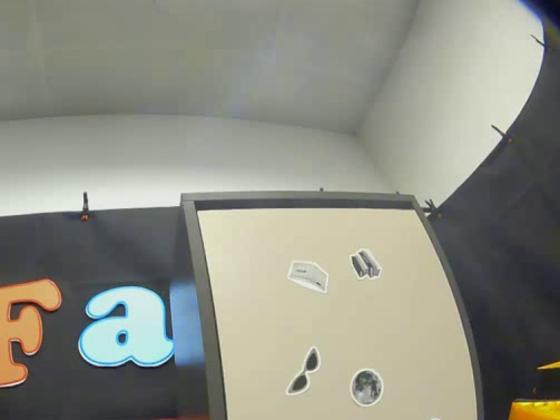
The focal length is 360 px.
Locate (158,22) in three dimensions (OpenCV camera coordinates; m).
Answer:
(-0.531, -1.272, 1.759)

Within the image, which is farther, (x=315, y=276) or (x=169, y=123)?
(x=169, y=123)

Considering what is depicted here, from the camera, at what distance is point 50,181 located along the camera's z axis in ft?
5.494

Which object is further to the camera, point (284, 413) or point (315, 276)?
point (315, 276)

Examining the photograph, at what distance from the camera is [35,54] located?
5.307 ft

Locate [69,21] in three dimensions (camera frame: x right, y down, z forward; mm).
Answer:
(-988, -1314, 1544)

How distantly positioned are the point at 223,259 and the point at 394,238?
0.237 m

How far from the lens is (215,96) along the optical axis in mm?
2359

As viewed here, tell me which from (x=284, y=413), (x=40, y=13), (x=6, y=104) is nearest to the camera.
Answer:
(x=284, y=413)

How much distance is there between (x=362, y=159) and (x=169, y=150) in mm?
1315

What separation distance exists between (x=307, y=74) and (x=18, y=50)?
175.9 centimetres

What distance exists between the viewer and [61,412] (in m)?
0.506

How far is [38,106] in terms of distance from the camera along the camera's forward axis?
197.6 cm

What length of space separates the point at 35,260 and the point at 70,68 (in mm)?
1733

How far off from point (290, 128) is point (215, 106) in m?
0.552

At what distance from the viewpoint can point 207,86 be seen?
226.9 centimetres

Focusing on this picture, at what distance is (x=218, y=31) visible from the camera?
6.143 ft

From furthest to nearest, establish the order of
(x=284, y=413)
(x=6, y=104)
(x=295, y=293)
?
(x=6, y=104) → (x=295, y=293) → (x=284, y=413)

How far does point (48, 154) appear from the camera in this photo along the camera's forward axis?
180.1cm

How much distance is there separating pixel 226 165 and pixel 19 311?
5.331ft

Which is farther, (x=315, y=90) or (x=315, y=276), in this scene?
(x=315, y=90)

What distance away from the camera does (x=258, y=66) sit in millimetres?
2124

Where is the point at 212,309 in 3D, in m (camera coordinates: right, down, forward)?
(-0.069, 0.118, 0.357)
